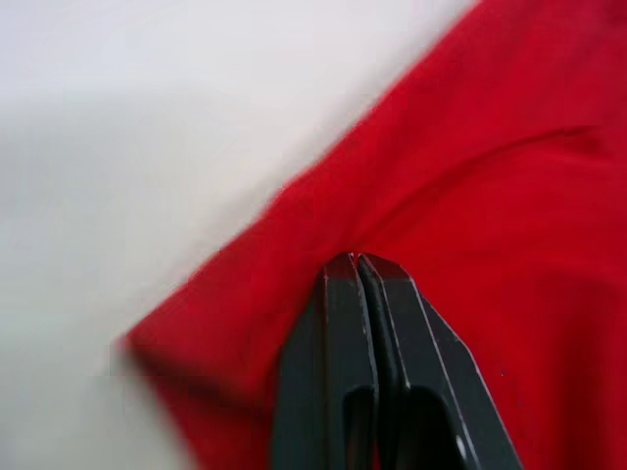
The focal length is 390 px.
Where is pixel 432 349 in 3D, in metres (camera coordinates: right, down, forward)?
(0.019, 0.018, 0.062)

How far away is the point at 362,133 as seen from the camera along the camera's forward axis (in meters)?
0.100

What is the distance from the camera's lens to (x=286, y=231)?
0.085 metres

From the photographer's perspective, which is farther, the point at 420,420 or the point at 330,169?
the point at 330,169

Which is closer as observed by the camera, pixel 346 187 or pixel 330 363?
pixel 330 363

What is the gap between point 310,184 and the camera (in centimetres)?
9.0

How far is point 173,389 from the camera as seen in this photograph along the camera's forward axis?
0.072 m

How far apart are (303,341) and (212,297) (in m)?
0.023

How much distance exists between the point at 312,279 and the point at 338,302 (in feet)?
0.062

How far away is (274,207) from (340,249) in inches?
0.73

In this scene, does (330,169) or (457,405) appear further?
(330,169)

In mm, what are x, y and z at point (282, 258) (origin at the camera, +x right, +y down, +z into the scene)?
(-7, 5, 84)

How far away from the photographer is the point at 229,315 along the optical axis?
77 mm

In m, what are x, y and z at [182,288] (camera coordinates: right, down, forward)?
(-0.027, 0.011, 0.079)

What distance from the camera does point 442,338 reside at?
0.065 m

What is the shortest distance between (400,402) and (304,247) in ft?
0.129

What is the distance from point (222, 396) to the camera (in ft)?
0.234

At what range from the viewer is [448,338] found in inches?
2.58

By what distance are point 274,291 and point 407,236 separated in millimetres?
42

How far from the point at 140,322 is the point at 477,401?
0.061 m

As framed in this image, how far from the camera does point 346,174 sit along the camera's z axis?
0.095 metres
